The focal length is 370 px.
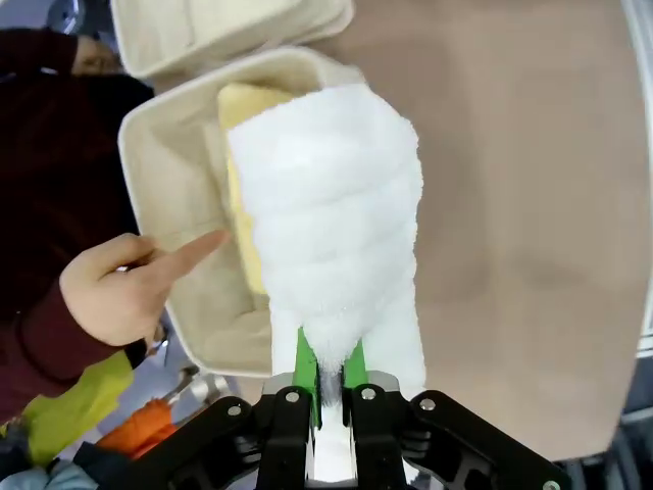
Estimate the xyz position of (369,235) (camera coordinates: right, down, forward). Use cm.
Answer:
(1.5, -0.5, 12.1)

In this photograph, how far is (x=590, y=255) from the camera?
0.338 meters

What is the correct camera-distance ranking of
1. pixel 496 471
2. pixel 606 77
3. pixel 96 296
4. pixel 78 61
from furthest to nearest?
1. pixel 78 61
2. pixel 606 77
3. pixel 96 296
4. pixel 496 471

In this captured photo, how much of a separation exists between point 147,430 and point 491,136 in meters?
1.718

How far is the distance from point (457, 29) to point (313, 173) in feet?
1.042

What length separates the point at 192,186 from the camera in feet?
1.318

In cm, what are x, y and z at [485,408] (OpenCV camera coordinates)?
(21.5, 21.3, 43.6)

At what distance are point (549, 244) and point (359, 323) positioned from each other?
32.3 centimetres

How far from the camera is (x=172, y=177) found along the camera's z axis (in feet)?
1.233

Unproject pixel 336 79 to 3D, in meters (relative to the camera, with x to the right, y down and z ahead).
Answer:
(0.008, -0.130, 0.261)

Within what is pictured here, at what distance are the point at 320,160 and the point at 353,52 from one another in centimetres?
30.4

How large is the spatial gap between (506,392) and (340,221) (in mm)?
428

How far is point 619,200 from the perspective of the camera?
0.309 m

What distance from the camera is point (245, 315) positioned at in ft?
1.517

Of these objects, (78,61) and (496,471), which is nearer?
(496,471)

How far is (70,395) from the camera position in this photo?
3.943 feet

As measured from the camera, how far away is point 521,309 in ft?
1.255

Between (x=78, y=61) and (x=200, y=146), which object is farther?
(x=78, y=61)

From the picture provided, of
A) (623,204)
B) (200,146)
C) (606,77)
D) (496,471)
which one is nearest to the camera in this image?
(496,471)

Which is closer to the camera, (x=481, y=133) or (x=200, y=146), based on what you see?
(x=481, y=133)

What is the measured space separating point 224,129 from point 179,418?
180.3 cm

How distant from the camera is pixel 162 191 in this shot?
1.192ft

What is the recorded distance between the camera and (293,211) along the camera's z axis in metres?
0.116
